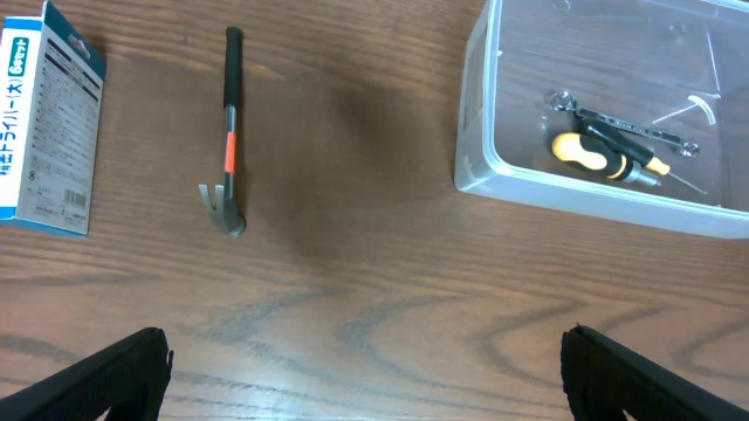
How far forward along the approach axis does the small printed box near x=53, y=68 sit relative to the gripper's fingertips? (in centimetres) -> 19.8 centimetres more.
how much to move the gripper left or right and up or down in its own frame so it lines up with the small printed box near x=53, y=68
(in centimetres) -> It's 21.8 centimetres to the left and 4.7 centimetres up.
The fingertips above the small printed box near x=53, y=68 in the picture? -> No.
